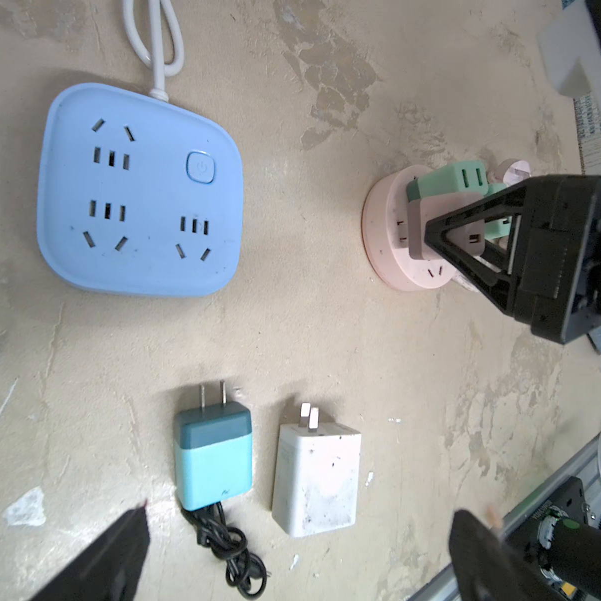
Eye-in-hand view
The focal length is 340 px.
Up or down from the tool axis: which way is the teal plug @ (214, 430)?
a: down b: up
a
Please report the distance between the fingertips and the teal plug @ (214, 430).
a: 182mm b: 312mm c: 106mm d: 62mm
c
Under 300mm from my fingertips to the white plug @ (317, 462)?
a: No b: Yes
b
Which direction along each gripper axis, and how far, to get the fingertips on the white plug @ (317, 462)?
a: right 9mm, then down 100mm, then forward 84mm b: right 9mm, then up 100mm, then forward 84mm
a
